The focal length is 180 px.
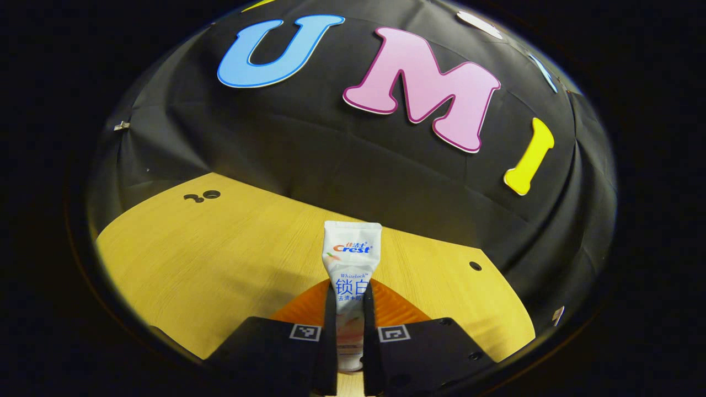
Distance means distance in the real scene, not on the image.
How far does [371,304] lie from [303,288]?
0.192 m

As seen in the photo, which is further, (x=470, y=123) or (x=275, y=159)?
(x=275, y=159)

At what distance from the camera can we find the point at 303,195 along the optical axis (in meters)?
0.485

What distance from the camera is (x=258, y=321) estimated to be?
6.3 centimetres

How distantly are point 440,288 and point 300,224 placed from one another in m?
0.373

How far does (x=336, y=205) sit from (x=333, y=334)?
16.97 inches

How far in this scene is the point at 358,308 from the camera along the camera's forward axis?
10.9cm

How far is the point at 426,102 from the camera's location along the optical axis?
0.979 feet

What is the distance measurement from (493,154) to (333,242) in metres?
0.464

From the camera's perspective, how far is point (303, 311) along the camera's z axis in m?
0.087

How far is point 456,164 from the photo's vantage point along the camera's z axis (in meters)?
0.369

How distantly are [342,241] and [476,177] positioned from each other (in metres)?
0.424

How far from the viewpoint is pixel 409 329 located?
0.063 meters

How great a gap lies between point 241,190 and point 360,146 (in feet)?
1.214

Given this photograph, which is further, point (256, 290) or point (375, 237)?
point (256, 290)

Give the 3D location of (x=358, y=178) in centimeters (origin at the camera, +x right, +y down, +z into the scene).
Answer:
(1.6, -7.3, 43.2)

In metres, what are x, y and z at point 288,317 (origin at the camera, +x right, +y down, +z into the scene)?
(-0.037, 0.075, 0.079)

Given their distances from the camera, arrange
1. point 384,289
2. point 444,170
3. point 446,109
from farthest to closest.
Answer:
point 444,170 > point 446,109 > point 384,289

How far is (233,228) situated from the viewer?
30.9cm

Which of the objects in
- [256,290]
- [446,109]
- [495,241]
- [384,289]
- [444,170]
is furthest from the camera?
[495,241]

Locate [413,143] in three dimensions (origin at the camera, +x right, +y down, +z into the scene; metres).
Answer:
(0.138, -0.156, 0.359)

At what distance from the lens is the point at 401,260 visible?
389mm

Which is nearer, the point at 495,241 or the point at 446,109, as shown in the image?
the point at 446,109
